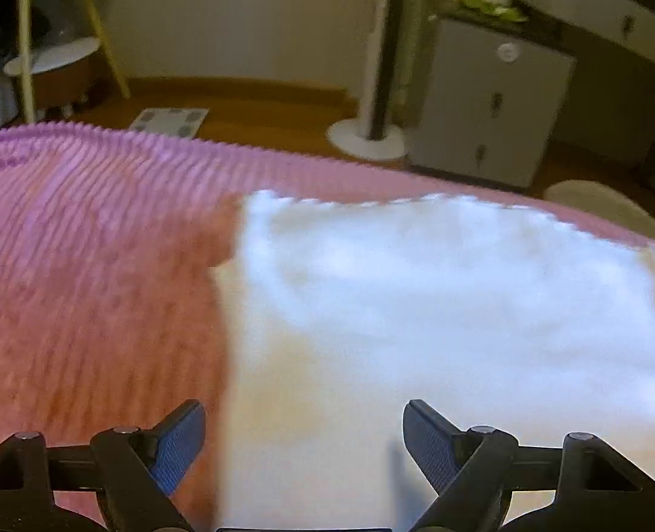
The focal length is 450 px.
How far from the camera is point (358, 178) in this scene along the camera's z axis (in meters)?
0.427

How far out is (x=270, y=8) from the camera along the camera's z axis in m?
1.447

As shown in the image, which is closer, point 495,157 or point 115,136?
point 115,136

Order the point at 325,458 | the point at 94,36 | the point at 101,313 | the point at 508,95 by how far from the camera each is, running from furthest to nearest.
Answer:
the point at 94,36
the point at 508,95
the point at 101,313
the point at 325,458

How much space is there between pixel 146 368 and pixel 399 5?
4.259 feet

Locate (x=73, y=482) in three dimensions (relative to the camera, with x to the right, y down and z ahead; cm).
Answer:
(-5.4, 4.6, 7.7)

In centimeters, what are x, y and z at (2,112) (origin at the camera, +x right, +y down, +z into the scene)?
(-129.0, -65.4, 138.8)

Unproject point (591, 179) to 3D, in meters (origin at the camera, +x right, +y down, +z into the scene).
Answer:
(1.060, -0.365, 1.564)

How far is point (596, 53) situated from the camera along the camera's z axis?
1317 mm

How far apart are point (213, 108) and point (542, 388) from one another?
162.0 cm

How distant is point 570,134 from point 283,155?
1.597 m

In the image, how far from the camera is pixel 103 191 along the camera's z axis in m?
0.367

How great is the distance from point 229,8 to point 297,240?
4.943 ft

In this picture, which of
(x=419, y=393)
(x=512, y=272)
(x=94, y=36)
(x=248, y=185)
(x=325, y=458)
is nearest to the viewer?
(x=325, y=458)

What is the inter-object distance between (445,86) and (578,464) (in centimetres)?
126.0

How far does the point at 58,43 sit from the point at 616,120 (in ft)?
7.287

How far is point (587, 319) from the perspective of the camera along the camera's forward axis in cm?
29.6

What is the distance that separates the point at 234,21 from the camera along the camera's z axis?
4.870 feet

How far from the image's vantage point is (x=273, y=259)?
0.293m

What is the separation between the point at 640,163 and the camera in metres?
1.609

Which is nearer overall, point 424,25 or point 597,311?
point 597,311

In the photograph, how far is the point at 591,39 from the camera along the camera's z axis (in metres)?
1.282

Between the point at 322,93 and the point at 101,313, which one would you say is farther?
the point at 322,93
